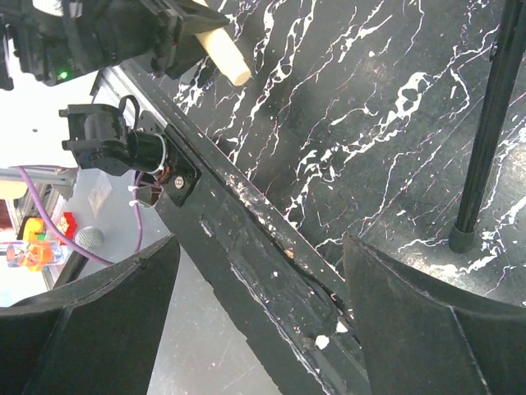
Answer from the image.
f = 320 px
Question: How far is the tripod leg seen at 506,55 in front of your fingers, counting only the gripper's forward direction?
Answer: Roughly 0.078 m ahead of the tips.

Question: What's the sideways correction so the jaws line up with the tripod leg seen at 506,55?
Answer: Close to 0.124 m to the right.

